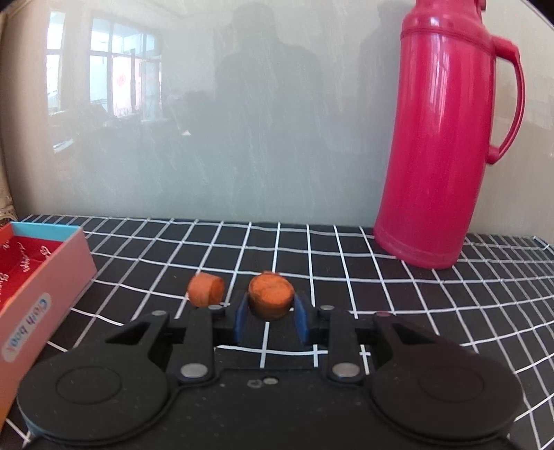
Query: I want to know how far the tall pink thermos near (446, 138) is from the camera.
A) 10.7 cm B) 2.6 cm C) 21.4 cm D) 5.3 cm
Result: C) 21.4 cm
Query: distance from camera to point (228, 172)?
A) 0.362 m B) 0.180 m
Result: A) 0.362 m
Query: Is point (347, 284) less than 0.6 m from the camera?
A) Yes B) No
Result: A) Yes
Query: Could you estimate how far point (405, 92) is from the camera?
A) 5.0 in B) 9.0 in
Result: B) 9.0 in
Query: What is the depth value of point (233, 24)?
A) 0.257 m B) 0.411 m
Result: A) 0.257 m
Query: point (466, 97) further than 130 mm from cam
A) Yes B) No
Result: A) Yes
